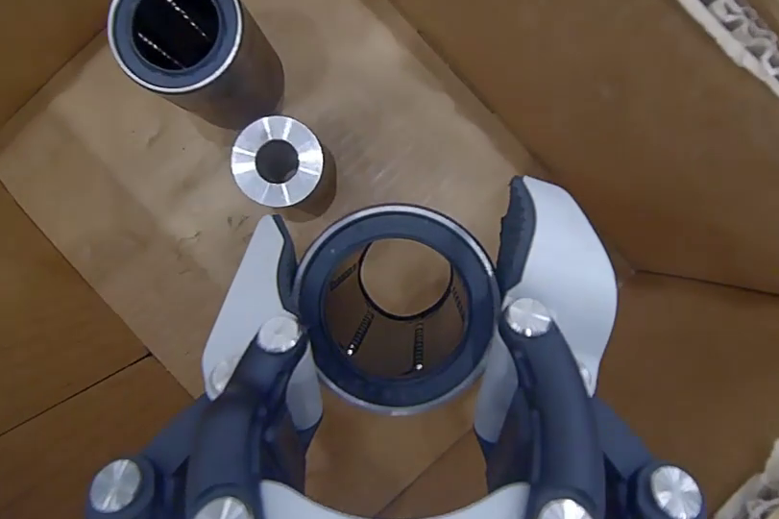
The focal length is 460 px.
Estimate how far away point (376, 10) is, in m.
0.239
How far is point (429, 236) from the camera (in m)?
0.110
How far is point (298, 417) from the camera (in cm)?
8.5
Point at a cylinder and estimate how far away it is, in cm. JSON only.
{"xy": [181, 30], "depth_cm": 18.9}
